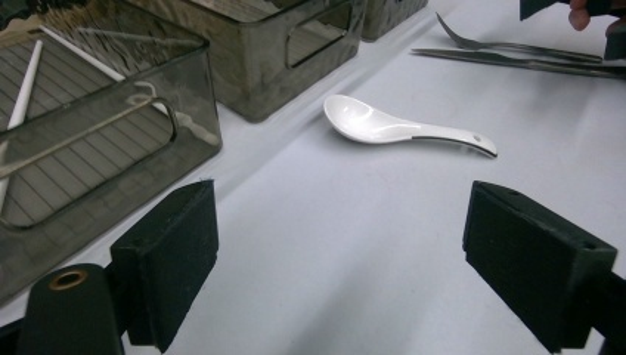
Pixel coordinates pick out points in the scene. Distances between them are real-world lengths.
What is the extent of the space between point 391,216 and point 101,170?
18.8cm

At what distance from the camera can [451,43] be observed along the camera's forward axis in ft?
1.162

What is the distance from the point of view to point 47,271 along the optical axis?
0.527 ft

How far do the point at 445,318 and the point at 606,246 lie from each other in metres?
0.117

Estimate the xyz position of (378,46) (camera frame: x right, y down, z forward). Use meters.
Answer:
(0.069, -0.139, 0.338)

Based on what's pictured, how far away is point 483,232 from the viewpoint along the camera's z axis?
87 mm

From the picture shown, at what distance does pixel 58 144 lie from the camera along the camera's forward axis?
13.4 centimetres

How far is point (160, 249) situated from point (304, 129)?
0.189 metres

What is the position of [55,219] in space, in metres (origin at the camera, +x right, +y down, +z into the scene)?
(-0.121, 0.020, 0.149)

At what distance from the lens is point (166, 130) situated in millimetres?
231

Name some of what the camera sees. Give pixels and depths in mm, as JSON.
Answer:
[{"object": "white ceramic spoon", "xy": [384, 129], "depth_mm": 241}, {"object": "white chopstick", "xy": [21, 96], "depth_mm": 244}]

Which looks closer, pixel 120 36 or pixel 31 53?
pixel 120 36

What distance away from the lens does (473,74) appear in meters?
0.315

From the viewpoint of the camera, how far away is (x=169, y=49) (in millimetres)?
200

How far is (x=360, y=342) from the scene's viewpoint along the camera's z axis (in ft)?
0.506

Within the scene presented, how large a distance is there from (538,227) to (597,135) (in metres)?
0.275

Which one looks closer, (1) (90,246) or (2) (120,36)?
(1) (90,246)

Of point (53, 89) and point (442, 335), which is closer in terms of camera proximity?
point (442, 335)
